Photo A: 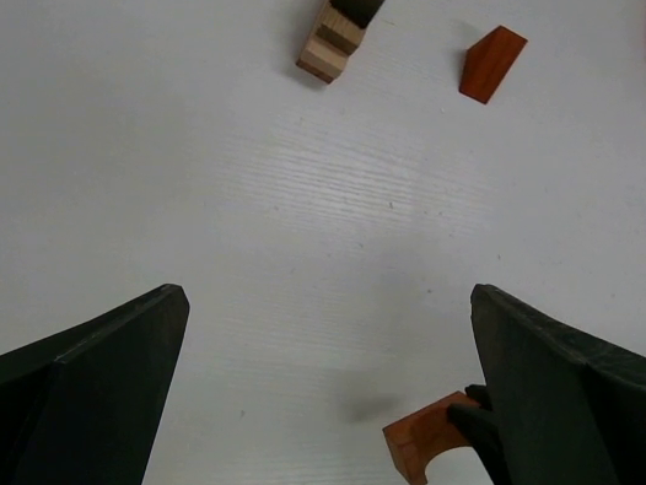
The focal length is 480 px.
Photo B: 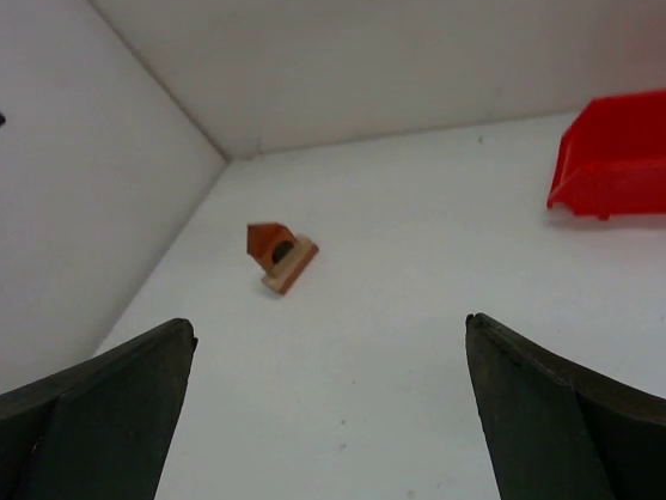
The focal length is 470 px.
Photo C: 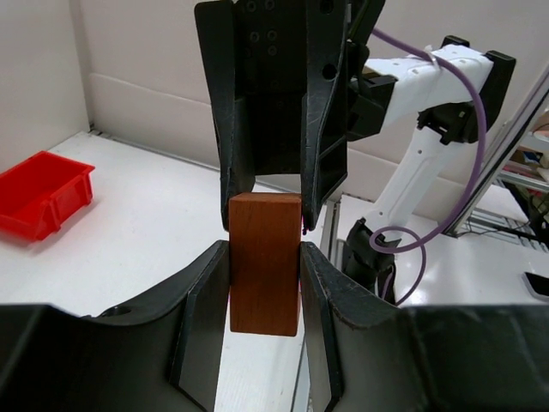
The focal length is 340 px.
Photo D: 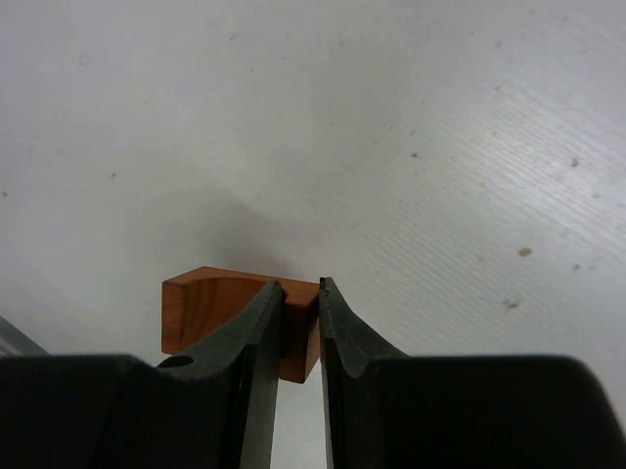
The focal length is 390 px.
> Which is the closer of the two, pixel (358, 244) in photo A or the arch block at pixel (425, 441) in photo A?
The arch block at pixel (425, 441) in photo A
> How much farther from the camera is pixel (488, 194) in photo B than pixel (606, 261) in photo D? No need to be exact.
44cm
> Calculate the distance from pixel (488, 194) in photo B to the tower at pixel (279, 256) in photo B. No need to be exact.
30cm
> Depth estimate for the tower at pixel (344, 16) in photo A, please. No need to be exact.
32cm
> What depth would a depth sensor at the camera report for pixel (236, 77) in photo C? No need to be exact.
17cm
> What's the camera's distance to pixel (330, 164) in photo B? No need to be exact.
85cm
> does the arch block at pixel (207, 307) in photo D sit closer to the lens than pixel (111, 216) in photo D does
Yes
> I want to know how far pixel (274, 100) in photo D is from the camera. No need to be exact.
19cm
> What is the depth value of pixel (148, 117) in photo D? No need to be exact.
20cm
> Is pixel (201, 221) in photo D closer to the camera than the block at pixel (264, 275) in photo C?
No
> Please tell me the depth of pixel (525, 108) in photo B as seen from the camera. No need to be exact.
67cm
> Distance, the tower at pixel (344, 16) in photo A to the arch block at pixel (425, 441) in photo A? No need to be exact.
28cm
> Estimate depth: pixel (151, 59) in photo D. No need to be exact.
20cm
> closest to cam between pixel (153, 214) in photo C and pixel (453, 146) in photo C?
Pixel (453, 146) in photo C
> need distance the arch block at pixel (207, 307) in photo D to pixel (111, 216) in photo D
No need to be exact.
10cm
